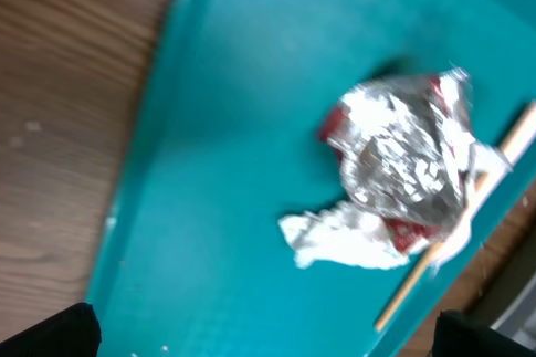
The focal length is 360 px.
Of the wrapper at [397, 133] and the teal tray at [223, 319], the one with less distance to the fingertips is the wrapper.
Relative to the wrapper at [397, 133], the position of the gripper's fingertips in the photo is lower.
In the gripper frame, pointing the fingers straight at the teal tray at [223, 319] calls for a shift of 3.7 cm left and 15.7 cm down.
